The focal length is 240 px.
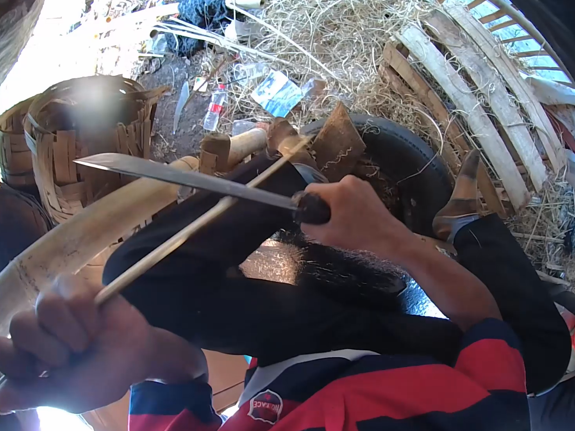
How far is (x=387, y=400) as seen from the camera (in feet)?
0.531

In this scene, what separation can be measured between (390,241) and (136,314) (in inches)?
10.18

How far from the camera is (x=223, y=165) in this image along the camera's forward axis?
0.503 m

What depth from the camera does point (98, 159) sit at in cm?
19.4

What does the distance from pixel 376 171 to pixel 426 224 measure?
7.67 inches

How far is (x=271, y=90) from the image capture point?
33.32 inches

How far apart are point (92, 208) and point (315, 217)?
360mm

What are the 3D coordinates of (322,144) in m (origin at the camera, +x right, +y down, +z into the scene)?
(0.081, -0.164, 0.534)

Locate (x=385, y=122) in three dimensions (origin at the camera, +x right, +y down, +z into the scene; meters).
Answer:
(0.242, -0.231, 0.528)

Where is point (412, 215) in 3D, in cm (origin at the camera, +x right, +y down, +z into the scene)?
(34.6, 0.1, 60.4)

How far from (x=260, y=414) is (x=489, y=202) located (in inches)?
30.34

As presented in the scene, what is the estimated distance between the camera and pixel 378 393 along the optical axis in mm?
174

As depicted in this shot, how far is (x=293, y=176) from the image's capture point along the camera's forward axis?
17.46 inches

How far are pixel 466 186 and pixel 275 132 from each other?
18.42 inches

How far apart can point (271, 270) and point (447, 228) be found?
43.2 centimetres

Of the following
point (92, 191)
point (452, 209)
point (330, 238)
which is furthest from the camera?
point (452, 209)

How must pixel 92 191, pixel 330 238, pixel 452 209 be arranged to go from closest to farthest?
pixel 330 238, pixel 92 191, pixel 452 209

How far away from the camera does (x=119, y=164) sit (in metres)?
0.204

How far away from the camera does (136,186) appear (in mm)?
397

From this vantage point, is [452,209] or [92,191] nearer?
[92,191]

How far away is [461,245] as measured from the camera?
43.5 centimetres
